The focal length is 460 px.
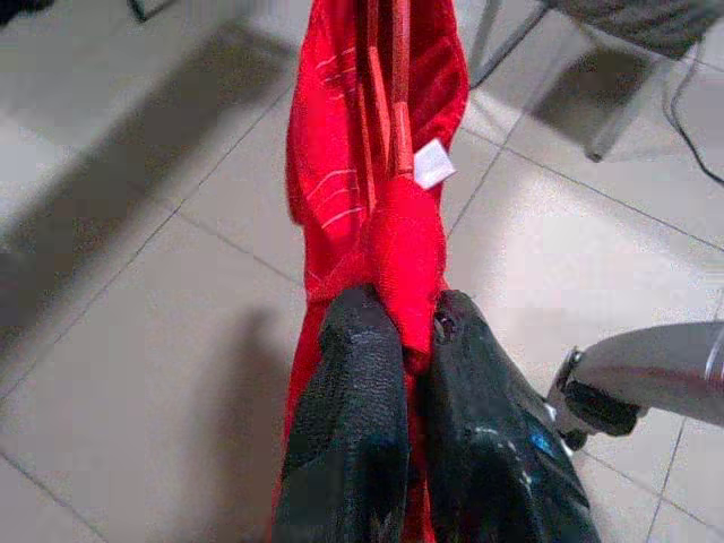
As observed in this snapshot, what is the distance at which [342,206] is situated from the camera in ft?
0.48

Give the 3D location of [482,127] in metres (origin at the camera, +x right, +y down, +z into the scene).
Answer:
(0.290, -0.356, 1.114)

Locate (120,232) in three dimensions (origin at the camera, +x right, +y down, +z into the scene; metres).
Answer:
(-0.519, -0.086, 0.970)

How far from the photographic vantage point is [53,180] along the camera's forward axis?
1016 mm

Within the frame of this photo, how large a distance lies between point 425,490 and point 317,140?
0.12m

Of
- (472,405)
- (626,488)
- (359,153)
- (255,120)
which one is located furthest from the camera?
(255,120)

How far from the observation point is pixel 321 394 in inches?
2.58

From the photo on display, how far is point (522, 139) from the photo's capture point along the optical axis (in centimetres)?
110.1

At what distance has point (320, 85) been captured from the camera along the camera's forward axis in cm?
16.4

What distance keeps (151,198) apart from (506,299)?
2.608 feet

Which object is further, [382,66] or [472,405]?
[382,66]

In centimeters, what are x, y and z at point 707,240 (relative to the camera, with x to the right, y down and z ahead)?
(76.2, -7.2, 100.2)

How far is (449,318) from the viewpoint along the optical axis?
0.254ft

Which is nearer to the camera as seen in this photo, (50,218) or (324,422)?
(324,422)

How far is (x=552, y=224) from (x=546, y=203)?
0.181 ft

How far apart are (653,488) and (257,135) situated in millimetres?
1078

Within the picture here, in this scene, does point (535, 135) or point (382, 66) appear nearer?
point (382, 66)

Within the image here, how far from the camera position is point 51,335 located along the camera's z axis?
0.89 metres

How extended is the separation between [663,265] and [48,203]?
1345 mm

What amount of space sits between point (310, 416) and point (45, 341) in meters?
1.02

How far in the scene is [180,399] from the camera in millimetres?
840

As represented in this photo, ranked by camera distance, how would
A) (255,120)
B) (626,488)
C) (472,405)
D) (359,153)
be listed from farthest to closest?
(255,120)
(626,488)
(359,153)
(472,405)

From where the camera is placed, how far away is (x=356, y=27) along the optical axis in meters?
0.16
